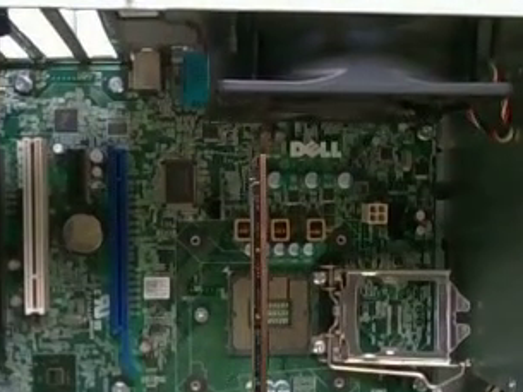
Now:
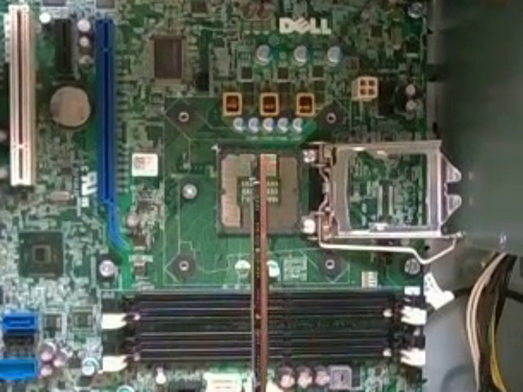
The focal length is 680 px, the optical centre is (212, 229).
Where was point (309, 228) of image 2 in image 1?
[319, 349]
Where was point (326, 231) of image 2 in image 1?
[336, 353]
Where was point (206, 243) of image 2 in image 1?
[217, 364]
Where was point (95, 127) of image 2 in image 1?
[107, 253]
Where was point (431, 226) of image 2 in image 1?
[440, 353]
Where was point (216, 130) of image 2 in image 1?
[228, 253]
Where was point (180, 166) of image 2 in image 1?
[191, 289]
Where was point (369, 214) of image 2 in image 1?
[378, 334]
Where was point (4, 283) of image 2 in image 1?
out of view
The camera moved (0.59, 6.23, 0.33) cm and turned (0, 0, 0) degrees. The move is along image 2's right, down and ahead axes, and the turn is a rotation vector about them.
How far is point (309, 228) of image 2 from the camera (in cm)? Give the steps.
Match in image 1: (319, 349)
Lens distortion: small
With the camera's turn undone = (319, 349) rotated by (0, 0, 0) degrees = (319, 349)
Disparity in y = 349 - 228 = 121 px
Pixels from centre = 349 - 229 = 120 px
Depth = (focal length * move down - pixels from centre * move ahead) / disparity = (680 * 6.23 - 120 * 0.33) / 121 = (4236.4 - 39.6) / 121 = 4196.8 / 121 = 34.7 cm
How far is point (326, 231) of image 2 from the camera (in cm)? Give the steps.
Match in image 1: (336, 353)
Lens distortion: small
With the camera's turn undone = (336, 353) rotated by (0, 0, 0) degrees = (336, 353)
Disparity in y = 353 - 231 = 122 px
Pixels from centre = 353 - 229 = 124 px
Depth = (focal length * move down - pixels from centre * move ahead) / disparity = (680 * 6.23 - 124 * 0.33) / 122 = (4236.4 - 40.92) / 122 = 4195.48 / 122 = 34.4 cm
